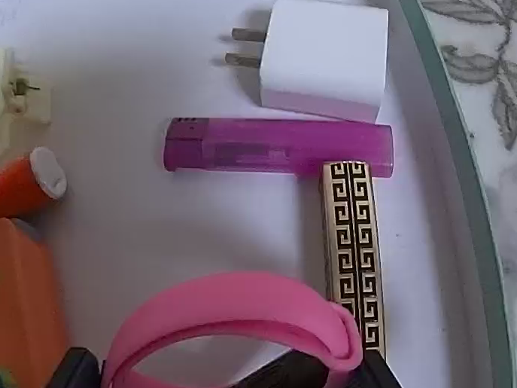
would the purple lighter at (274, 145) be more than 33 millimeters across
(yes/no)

no

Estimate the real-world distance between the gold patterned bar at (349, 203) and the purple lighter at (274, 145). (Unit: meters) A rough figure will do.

0.03 meters

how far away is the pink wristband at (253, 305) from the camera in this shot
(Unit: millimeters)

97 millimeters

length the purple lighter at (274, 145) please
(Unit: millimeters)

79 millimeters

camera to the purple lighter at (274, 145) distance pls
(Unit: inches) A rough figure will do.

6 inches

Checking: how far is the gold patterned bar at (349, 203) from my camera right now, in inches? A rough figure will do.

5 inches

